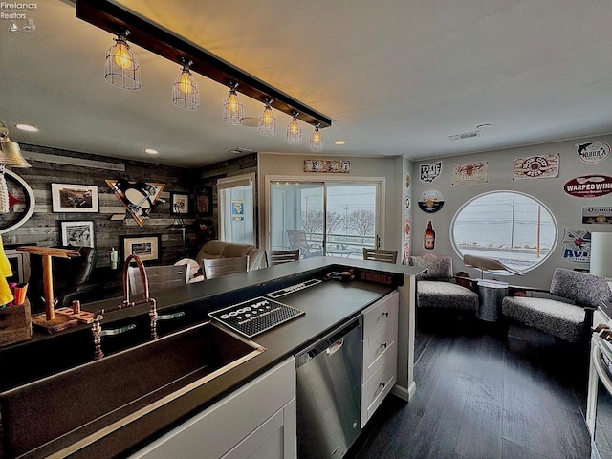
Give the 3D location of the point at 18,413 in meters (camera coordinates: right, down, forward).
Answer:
(-0.88, 0.57, 0.77)

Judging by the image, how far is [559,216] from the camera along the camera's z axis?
3238 mm

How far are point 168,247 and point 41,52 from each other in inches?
157

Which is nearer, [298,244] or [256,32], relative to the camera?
[256,32]

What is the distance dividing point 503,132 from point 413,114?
1.31m

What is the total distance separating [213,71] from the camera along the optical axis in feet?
4.83

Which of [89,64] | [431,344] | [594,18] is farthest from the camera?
[431,344]

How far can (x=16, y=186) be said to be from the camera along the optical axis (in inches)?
131

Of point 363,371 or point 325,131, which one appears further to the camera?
point 325,131

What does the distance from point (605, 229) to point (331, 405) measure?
3.85 meters

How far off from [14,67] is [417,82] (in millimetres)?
2640

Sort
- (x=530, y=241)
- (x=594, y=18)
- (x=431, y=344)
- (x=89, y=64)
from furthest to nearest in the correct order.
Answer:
(x=530, y=241) → (x=431, y=344) → (x=89, y=64) → (x=594, y=18)

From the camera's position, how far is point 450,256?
403 cm

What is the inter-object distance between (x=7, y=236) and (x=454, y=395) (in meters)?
5.43

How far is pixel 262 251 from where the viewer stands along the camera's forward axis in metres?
3.72

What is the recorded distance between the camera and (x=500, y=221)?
12.3 feet

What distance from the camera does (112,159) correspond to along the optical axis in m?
4.17

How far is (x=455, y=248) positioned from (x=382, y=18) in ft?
12.1

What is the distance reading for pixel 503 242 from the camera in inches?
147

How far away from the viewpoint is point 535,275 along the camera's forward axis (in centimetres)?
340

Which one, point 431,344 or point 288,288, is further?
point 431,344

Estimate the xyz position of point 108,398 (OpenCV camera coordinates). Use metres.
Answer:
(-0.76, 0.65, 0.96)

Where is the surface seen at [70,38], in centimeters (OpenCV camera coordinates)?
(-126, -102, 134)
